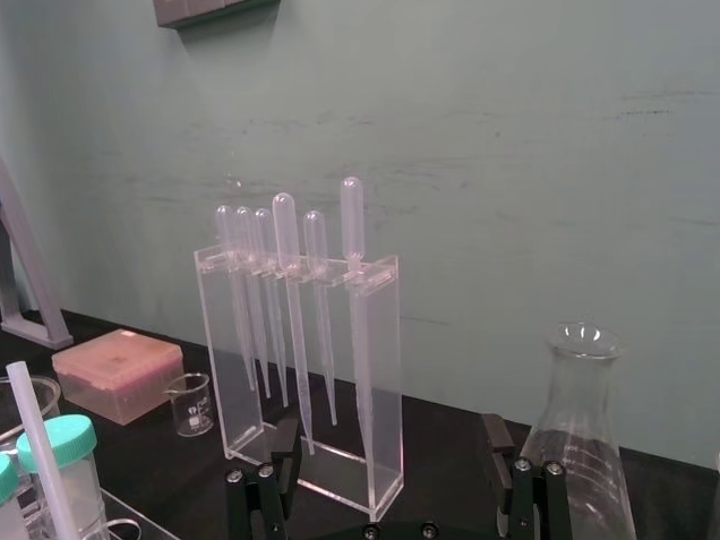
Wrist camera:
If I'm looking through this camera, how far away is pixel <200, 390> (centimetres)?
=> approximately 42.2 cm
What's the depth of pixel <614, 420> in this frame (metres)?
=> approximately 0.616 m
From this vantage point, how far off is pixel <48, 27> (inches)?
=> approximately 40.9 in
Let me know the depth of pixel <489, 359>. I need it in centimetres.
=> approximately 69.2 cm
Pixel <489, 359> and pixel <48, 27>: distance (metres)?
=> approximately 1.211 m
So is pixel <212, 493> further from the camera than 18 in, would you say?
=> nope
